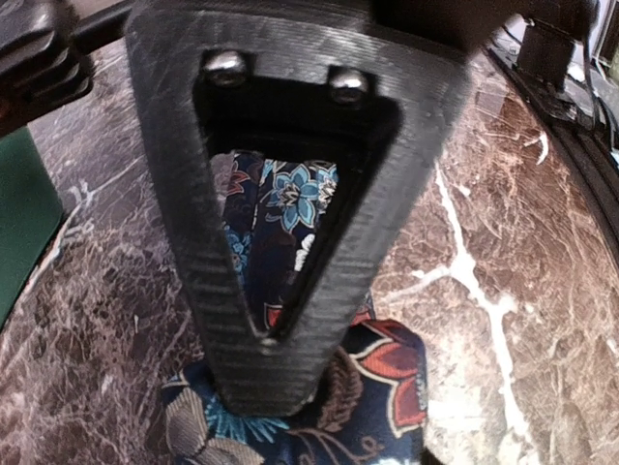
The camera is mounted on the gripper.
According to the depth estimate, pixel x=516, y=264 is 14 cm from the camera.
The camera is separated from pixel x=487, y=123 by 23 cm.
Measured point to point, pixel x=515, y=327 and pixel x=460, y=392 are 4 cm apart.
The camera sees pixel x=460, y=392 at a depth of 11 cm.
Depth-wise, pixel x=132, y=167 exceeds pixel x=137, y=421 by 10 cm.
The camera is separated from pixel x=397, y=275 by 14 cm.
